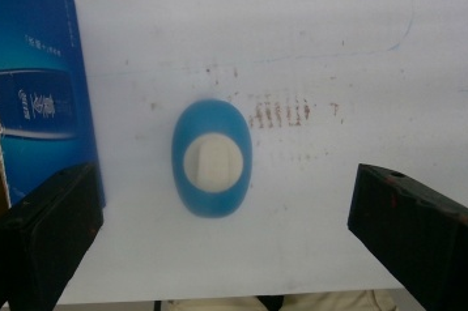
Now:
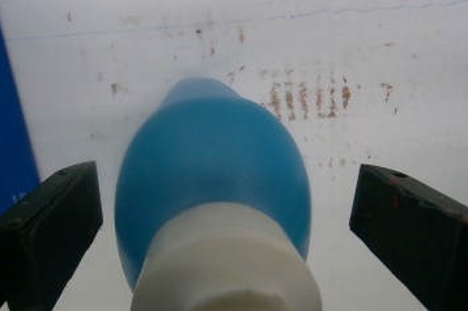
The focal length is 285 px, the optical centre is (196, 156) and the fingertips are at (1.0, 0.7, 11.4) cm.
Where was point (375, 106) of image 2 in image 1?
[328, 118]
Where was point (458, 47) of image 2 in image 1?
[379, 80]
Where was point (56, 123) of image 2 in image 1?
[114, 128]
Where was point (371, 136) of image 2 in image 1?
[327, 139]
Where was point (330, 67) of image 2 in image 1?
[294, 92]
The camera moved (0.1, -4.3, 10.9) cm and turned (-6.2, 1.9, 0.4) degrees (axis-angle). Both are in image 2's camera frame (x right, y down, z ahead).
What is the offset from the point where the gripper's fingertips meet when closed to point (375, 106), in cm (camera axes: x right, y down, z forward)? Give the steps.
Same point in image 1: (328, 118)
Lens distortion: small
With the camera's turn undone = (328, 118) rotated by (6.2, -1.9, -0.4) degrees = (319, 86)
Shift in x = 319 - 375 = -56 px
Pixels from centre = 319 - 196 = 123 px
Depth = (focal length * move right - pixels from centre * move ahead) / shift = (285 * 0.1 - 123 * 10.9) / (-56) = (28.5 - 1340.7) / (-56) = -1312.2 / (-56) = 23.4 cm
Right of the camera: about 14.9 cm
Down from the camera: about -4.1 cm
From the fingertips = (right, down, depth) - fingertips = (14.9, -4.1, 23.4) - (1.0, 0.7, 11.4) = (13.9, -4.8, 12.0) cm
Between the fingers? no
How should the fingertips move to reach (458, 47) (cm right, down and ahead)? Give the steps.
Same point in image 1: (379, 80)
Lens distortion: small
With the camera's turn undone = (379, 80) rotated by (6.2, -1.9, -0.4) degrees = (371, 47)
Shift in x = 371 - 458 = -87 px
Pixels from centre = 371 - 196 = 175 px
Depth = (focal length * move right - pixels from centre * move ahead) / shift = (285 * 0.1 - 175 * 10.9) / (-87) = (28.5 - 1907.5) / (-87) = -1879 / (-87) = 21.6 cm
Right of the camera = (x - centre x) * depth / focal length = (458 - 196) * 21.6 / 285 = 19.9 cm
Down from the camera = (y - centre y) * depth / focal length = (47 - 156) * 21.6 / 285 = -8.3 cm
From the fingertips = (right, down, depth) - fingertips = (19.9, -8.3, 21.6) - (1.0, 0.7, 11.4) = (18.9, -9.0, 10.2) cm
Between the fingers? no
